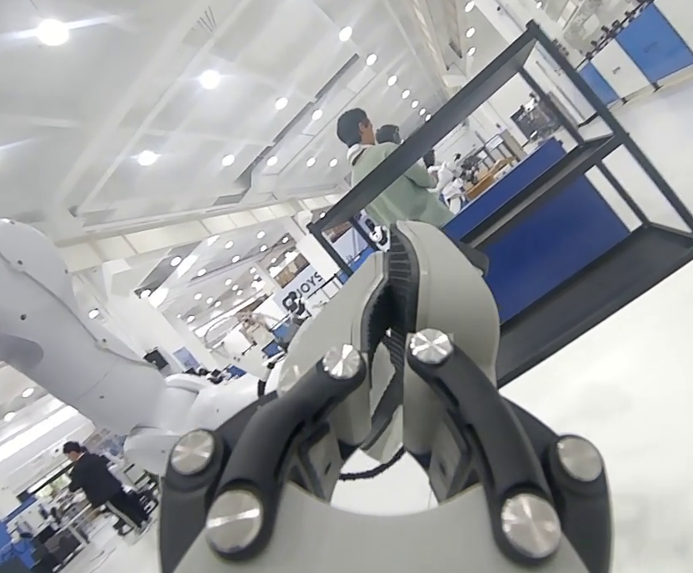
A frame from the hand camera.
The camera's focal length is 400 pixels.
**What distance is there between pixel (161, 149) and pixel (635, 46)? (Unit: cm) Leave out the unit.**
584.6

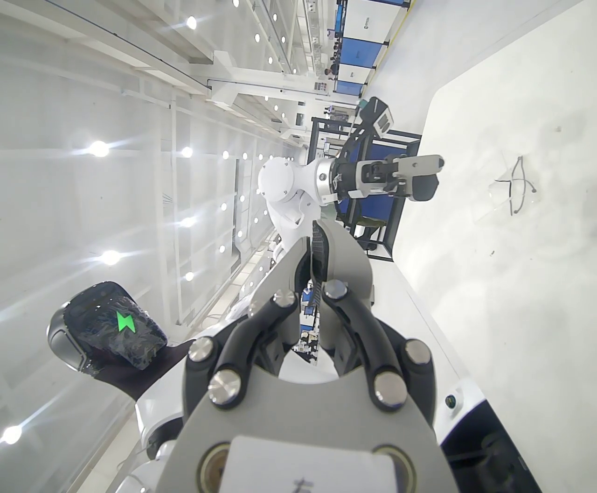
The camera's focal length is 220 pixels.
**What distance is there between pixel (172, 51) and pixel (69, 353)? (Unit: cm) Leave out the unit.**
489.8

